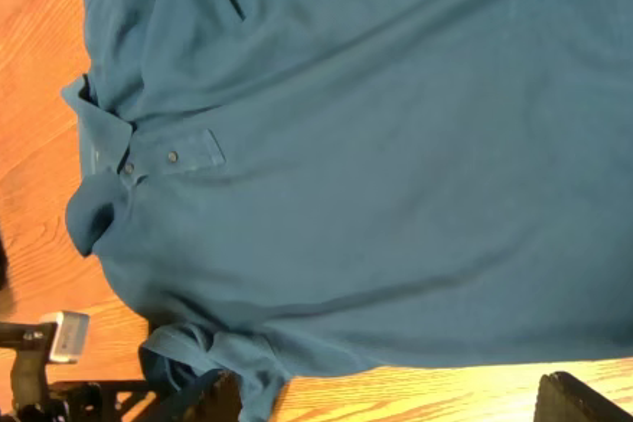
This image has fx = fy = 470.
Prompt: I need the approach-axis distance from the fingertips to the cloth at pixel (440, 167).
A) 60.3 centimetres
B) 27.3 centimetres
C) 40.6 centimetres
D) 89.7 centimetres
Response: B)

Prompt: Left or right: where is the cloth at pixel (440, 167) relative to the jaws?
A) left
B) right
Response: B)

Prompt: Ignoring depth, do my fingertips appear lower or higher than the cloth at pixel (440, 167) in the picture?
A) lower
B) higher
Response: A)

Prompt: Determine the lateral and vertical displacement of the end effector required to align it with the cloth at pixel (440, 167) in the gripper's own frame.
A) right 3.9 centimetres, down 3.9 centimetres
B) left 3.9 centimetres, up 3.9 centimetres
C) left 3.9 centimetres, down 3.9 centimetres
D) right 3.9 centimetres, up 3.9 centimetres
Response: A)

